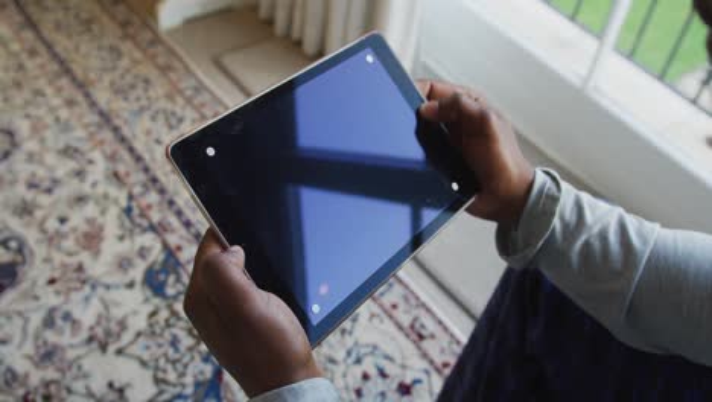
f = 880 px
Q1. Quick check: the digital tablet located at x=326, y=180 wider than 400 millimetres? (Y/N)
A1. N.

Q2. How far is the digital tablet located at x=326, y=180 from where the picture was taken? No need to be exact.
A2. Maybe 81 centimetres.

